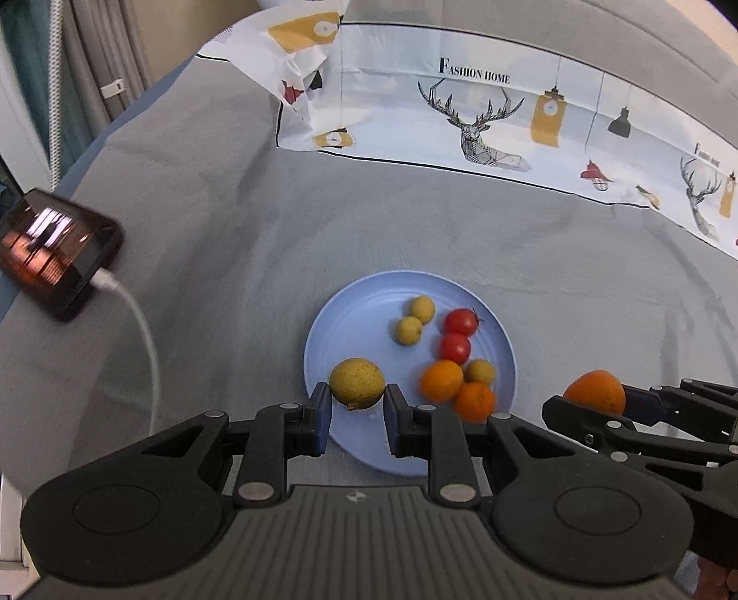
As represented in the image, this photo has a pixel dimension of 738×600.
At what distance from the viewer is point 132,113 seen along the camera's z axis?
0.266 meters

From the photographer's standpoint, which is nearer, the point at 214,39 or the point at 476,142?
the point at 214,39

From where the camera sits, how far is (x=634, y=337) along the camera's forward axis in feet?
1.117

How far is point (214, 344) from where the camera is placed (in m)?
0.285

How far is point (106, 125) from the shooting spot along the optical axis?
53.5cm

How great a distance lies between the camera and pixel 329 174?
441 millimetres

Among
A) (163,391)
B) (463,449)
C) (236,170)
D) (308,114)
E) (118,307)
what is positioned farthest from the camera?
(308,114)

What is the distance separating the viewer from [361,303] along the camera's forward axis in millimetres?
334

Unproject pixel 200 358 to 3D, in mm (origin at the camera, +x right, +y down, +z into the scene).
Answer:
(-132, 41, 261)

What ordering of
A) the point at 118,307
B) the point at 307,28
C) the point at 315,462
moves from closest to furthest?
1. the point at 118,307
2. the point at 315,462
3. the point at 307,28

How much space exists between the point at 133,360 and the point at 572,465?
22.5 centimetres

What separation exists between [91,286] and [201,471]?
0.560 feet

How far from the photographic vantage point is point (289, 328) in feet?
1.077

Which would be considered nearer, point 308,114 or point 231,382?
point 231,382

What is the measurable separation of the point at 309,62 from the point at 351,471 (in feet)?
1.795

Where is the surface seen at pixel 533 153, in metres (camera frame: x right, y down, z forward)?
(0.306, -0.274, 0.505)

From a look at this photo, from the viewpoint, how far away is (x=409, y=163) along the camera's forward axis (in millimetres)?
469

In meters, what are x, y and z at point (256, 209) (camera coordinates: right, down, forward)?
(-0.116, -0.112, 0.361)

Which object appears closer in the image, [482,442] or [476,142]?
[482,442]

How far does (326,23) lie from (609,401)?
561mm

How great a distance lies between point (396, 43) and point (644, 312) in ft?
1.817

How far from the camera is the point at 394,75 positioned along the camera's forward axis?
47.3 cm

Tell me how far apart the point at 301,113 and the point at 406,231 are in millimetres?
273
